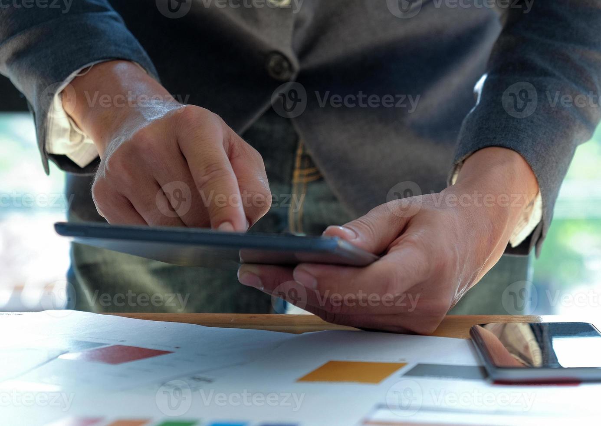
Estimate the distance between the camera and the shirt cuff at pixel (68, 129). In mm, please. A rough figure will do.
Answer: 668
